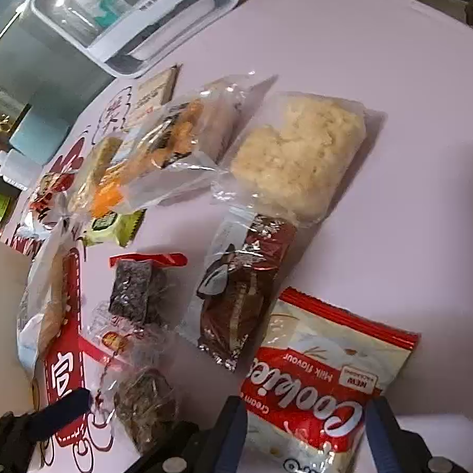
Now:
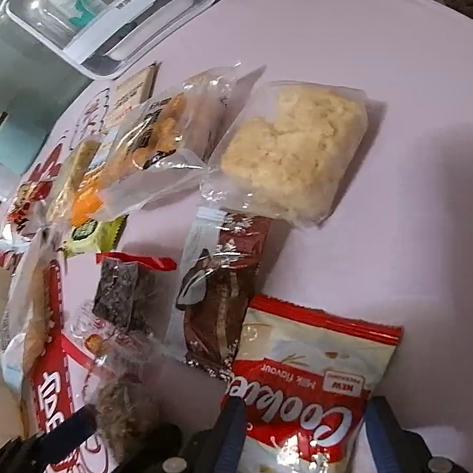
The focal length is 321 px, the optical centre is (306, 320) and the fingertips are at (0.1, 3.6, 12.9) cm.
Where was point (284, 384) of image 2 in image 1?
[303, 374]
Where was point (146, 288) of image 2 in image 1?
[158, 284]
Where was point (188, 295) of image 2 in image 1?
[210, 286]
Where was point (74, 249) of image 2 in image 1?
[94, 239]
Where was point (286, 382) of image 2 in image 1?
[305, 373]
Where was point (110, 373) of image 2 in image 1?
[126, 365]
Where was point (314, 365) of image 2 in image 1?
[333, 360]
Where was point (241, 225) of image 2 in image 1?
[268, 229]
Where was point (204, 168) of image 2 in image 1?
[216, 170]
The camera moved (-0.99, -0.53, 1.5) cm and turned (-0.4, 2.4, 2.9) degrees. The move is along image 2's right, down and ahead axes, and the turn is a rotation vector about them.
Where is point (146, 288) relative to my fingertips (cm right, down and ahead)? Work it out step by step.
Same point in image 1: (158, 284)
Lens distortion: too large to triangulate
Depth by eye ≈ 16.9 cm
Right of the camera ≈ -9.3 cm
Down from the camera ≈ -1.8 cm
From the fingertips = (right, down, depth) − fingertips = (-9.3, -1.8, 16.9) − (0.1, 3.6, 12.9) = (-9.4, -5.4, 4.0) cm
Would closing now pinch that exact spot? no
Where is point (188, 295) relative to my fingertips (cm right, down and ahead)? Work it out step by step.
Same point in image 1: (210, 286)
Lens distortion: small
Corrected for the turn = (210, 286) rotated by (0.4, -2.4, -2.9) degrees = (193, 289)
Shift in y = 289 − 295 = -6 px, too small to triangulate
Depth by eye ≈ 15.2 cm
Right of the camera ≈ -5.9 cm
Down from the camera ≈ -1.2 cm
From the fingertips = (right, down, depth) − fingertips = (-5.9, -1.2, 15.2) − (0.1, 3.6, 12.9) = (-6.0, -4.8, 2.3) cm
Would closing now pinch that exact spot? no
